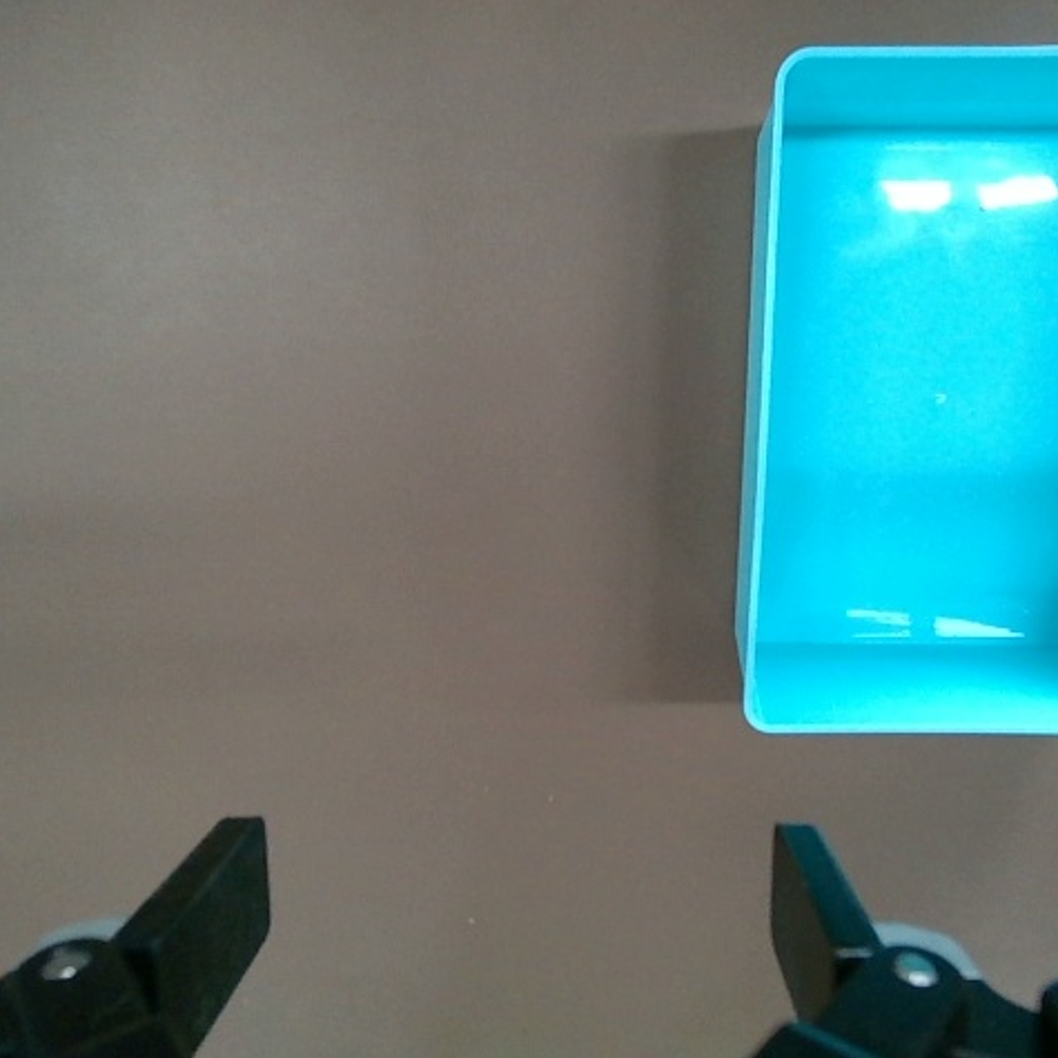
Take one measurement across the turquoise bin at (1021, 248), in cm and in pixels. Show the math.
Physical size ≈ 31.6 cm
Edges: (1011, 732), (1018, 50)
Size in pixels = √((1018 − 1011)² + (732 − 50)²) = 682 px
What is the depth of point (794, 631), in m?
0.536
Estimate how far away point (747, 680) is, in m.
0.443
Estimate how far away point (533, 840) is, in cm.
57.7
